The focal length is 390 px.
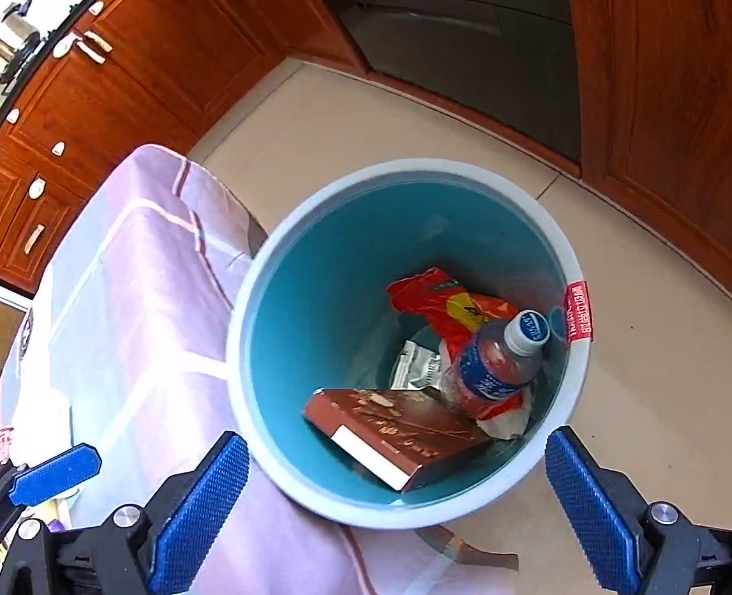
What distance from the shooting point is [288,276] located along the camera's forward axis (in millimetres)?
302

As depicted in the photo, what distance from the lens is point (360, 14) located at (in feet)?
2.117

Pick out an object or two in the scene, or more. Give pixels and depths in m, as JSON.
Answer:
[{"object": "brown box", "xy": [396, 434], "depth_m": 0.271}]

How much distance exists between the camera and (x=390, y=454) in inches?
9.57

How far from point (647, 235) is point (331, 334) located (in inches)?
22.38

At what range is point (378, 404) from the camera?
320 millimetres

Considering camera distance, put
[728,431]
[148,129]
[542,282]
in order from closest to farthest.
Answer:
[542,282] → [728,431] → [148,129]

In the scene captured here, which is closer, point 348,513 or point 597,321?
point 348,513

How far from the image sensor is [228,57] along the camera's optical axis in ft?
3.496

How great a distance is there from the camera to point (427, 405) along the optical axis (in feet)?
1.238

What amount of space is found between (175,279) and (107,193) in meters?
0.237

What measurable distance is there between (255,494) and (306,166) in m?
0.919

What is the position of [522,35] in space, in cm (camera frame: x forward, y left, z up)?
(39.4, -19.0, 34.2)

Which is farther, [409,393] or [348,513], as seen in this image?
[409,393]

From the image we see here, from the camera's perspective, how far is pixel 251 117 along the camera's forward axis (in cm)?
123.6

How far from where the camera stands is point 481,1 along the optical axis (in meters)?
0.391

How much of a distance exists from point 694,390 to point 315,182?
914mm

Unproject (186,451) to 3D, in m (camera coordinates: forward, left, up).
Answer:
(0.189, 0.101, -0.082)
